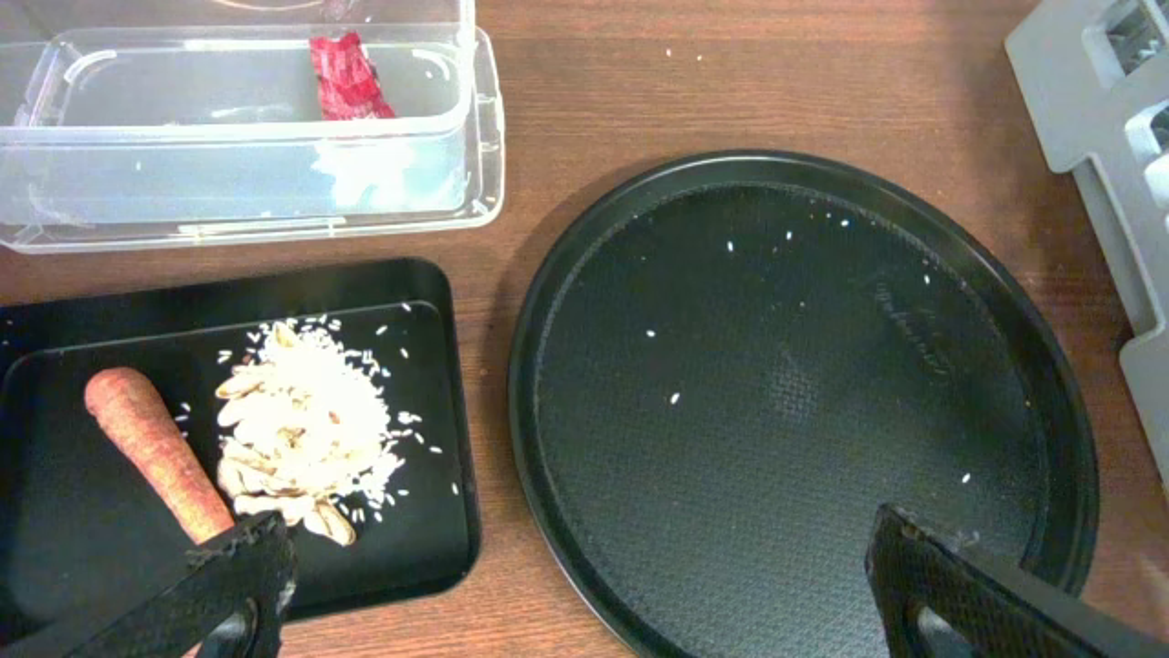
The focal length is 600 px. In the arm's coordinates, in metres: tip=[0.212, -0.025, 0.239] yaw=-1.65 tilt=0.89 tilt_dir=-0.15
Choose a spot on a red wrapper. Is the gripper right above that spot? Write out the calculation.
Red wrapper: pixel (347, 90)
Spot straight below the gripper: (542, 584)
Error right in the image ≈ -0.151 m
Error up in the image ≈ 0.321 m
Image right, in the arm's axes = (cos(yaw), sin(yaw)) = (cos(-1.65), sin(-1.65)) = (-0.079, -0.997)
Image up, in the arm's axes = (-sin(yaw), cos(yaw)) = (0.997, -0.079)
Move = error right × image right + error up × image up = -0.151 × (-0.079, -0.997) + 0.321 × (0.997, -0.079) = (0.332, 0.125) m
Goal = tip + move = (0.212, -0.025) + (0.332, 0.125) = (0.544, 0.100) m
Distance to move = √(0.332² + 0.125²) = 0.355 m
Lined up (within 0.02 m)? 0.355 ≥ 0.02, so no
